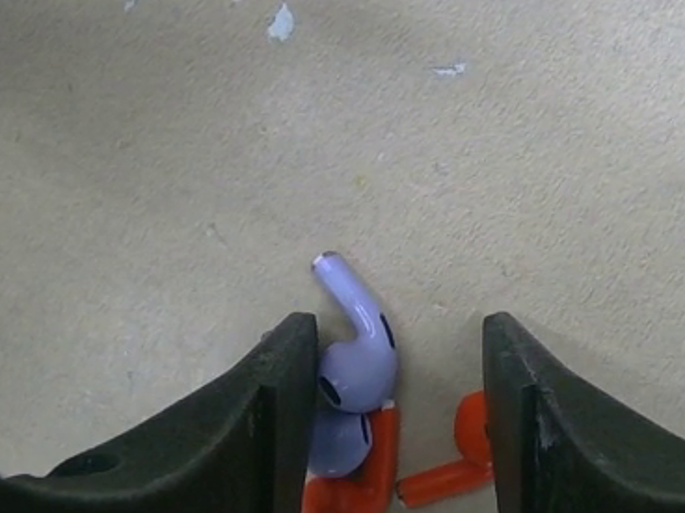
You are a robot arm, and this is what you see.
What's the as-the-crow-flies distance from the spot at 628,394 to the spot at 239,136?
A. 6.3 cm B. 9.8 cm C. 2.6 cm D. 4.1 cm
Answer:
B. 9.8 cm
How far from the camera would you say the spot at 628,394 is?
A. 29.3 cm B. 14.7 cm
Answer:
B. 14.7 cm
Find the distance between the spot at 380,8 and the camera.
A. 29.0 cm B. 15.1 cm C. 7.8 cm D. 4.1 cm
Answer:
B. 15.1 cm
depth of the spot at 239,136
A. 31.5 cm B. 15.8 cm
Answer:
B. 15.8 cm
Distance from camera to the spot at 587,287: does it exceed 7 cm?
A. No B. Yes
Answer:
B. Yes
